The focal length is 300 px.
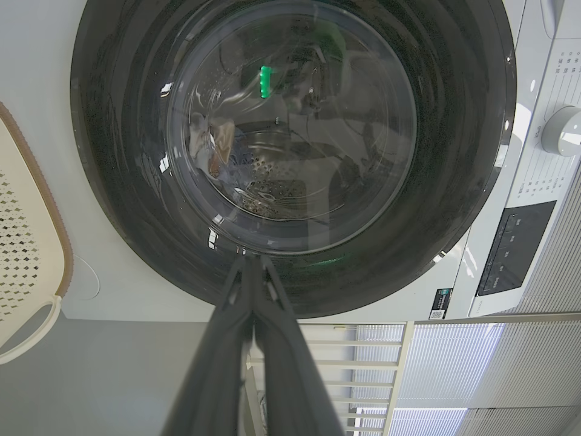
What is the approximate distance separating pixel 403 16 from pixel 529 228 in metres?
0.316

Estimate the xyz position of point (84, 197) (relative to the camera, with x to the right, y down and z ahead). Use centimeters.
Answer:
(-28.8, -2.9, 38.2)

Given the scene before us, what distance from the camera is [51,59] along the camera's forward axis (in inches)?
11.57

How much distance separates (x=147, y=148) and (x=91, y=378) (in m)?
0.584

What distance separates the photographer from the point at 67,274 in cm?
38.4

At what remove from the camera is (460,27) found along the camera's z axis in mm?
272

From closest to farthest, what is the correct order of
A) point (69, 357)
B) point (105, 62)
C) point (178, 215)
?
point (105, 62)
point (178, 215)
point (69, 357)

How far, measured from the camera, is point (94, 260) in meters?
0.440

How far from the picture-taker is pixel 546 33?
0.989ft

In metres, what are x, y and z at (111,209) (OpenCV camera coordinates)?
(-0.225, -0.010, 0.348)

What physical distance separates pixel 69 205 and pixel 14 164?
8.4 cm

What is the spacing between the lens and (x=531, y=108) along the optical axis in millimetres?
333

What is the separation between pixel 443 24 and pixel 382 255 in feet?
0.832

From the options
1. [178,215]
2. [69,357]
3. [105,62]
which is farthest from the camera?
[69,357]

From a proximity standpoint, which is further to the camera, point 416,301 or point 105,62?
point 416,301

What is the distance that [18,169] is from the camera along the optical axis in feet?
1.097

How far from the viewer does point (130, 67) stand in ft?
0.919

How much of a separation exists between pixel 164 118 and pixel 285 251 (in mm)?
235

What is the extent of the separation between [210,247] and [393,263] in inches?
9.39

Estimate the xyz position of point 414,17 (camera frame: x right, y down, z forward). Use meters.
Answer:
(0.115, -0.188, 0.278)

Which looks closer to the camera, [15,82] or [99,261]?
[15,82]

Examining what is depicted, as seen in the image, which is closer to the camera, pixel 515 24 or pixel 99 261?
pixel 515 24

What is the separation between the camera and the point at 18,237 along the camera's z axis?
0.372 m
